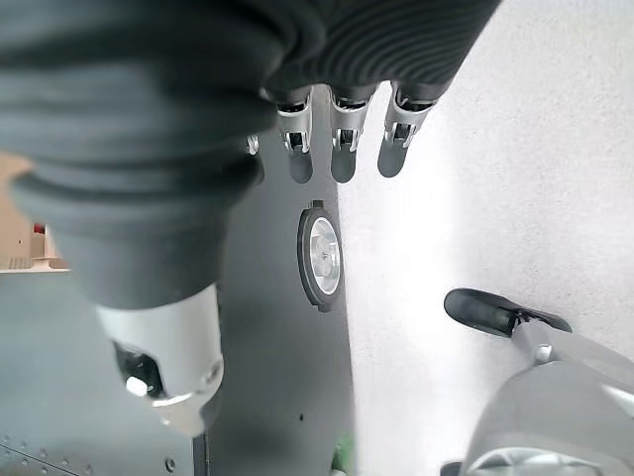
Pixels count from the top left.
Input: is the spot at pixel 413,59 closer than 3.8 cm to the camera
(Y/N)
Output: N
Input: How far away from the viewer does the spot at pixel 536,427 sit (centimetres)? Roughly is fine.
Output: 20 cm
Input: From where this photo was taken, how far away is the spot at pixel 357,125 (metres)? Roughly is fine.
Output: 0.15 m
